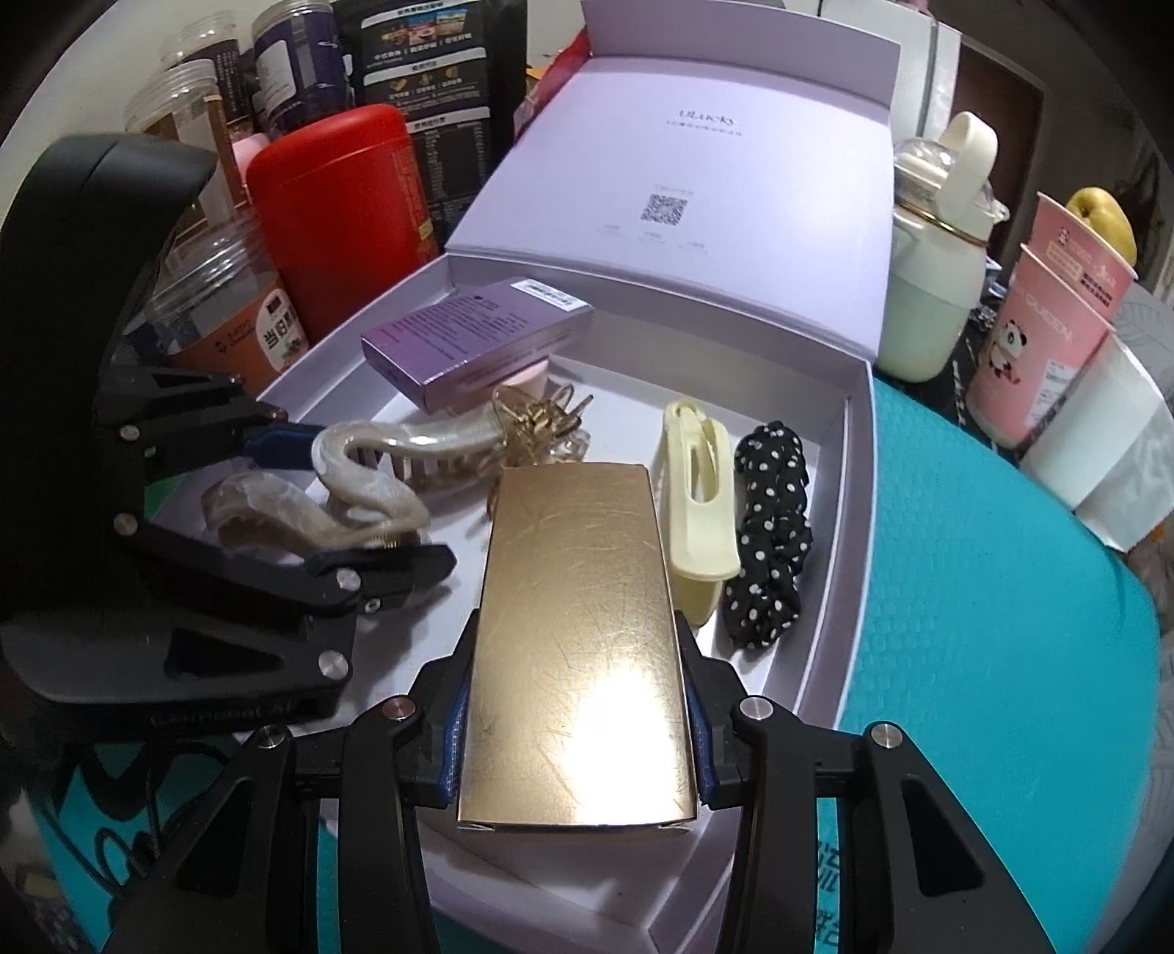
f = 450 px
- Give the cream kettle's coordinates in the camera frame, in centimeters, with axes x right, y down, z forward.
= (19.7, -13.2, 17.2)
